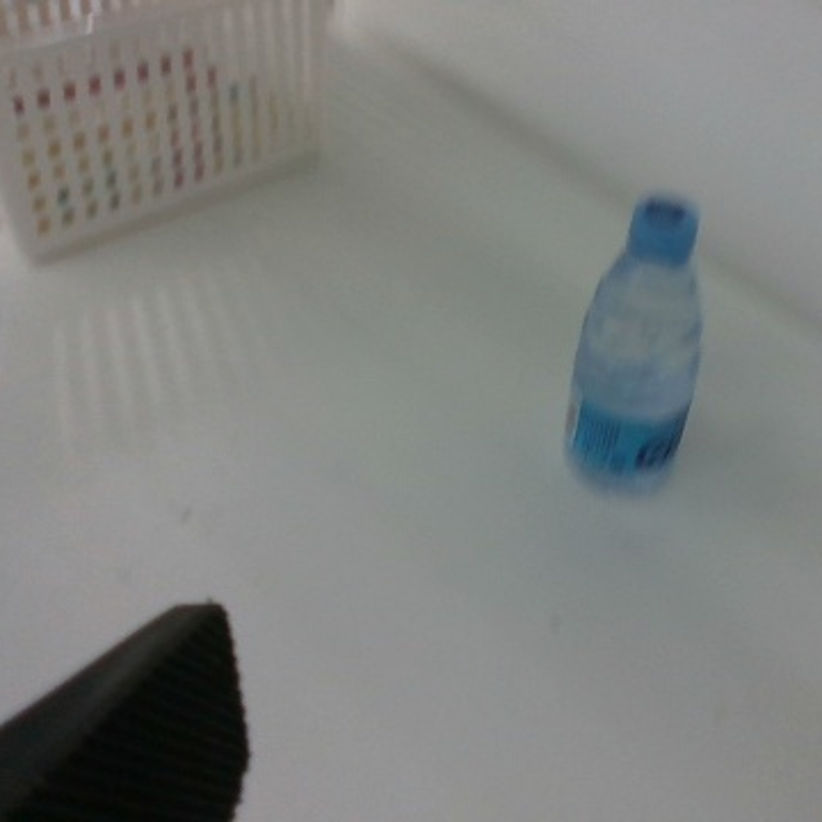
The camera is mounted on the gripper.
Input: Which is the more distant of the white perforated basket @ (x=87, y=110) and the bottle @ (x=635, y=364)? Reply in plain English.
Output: Of the white perforated basket @ (x=87, y=110) and the bottle @ (x=635, y=364), the more distant from the viewpoint is the white perforated basket.
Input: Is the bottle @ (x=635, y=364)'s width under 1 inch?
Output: no
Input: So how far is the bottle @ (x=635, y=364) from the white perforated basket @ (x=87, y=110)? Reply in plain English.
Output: Measured in 3D, the distance from the bottle @ (x=635, y=364) to the white perforated basket @ (x=87, y=110) is 362 millimeters.
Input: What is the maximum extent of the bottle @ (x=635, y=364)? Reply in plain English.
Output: The span of the bottle @ (x=635, y=364) along its longest direction is 163 millimeters.
